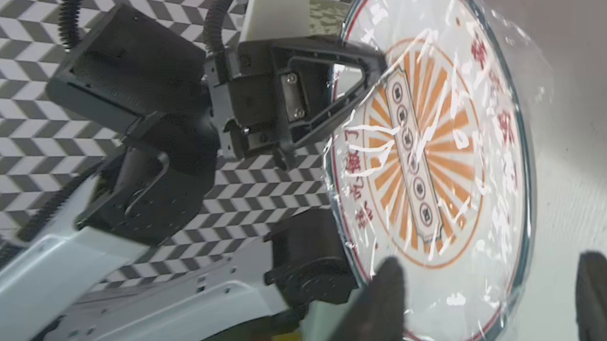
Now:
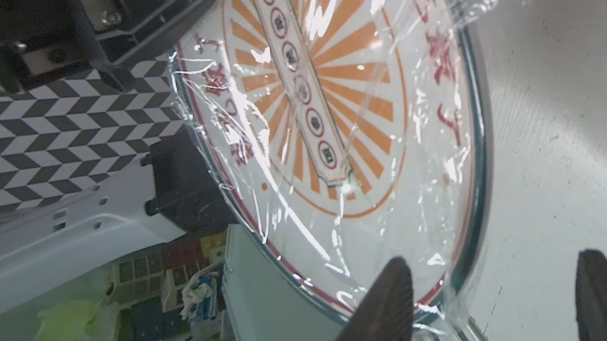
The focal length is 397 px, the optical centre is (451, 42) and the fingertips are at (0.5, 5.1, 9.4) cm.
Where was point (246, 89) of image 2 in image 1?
[372, 166]
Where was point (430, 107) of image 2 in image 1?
[498, 170]
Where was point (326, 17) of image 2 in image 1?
[434, 110]
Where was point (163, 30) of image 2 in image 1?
[328, 122]
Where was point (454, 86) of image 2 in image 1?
[513, 154]
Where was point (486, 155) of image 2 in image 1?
[532, 205]
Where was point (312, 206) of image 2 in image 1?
[409, 260]
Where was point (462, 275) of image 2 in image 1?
[507, 315]
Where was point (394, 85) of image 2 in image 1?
[475, 154]
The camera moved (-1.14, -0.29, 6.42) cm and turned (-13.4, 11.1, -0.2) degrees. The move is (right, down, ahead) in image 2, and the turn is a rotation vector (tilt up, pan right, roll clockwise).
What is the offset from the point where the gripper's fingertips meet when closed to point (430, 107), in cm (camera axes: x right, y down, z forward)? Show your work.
Same point in image 1: (498, 170)
Lens distortion: small, but non-square pixels can throw off triangulation
Depth by eye ≈ 10.9 cm
Right of the camera = (x - centre x) × depth / focal length = (430 - 451) × 10.9 / 397 = -0.6 cm
Down from the camera = (y - centre y) × depth / focal length = (107 - 42) × 10.9 / 397 = 1.8 cm
Offset = (right, down, depth) - fingertips = (-0.6, 1.8, 10.9) - (0.5, 5.1, 9.4) = (-1.1, -3.3, 1.5) cm
Would closing now pinch that exact spot? no
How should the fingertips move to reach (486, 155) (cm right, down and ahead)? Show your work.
Same point in image 1: (532, 205)
Lens distortion: small, but non-square pixels can throw off triangulation
Depth by eye ≈ 9.8 cm
Right of the camera ≈ 0.9 cm
Down from the camera ≈ 2.6 cm
Offset = (right, down, depth) - fingertips = (0.9, 2.6, 9.8) - (0.5, 5.1, 9.4) = (0.4, -2.5, 0.4) cm
Would closing now pinch that exact spot? no
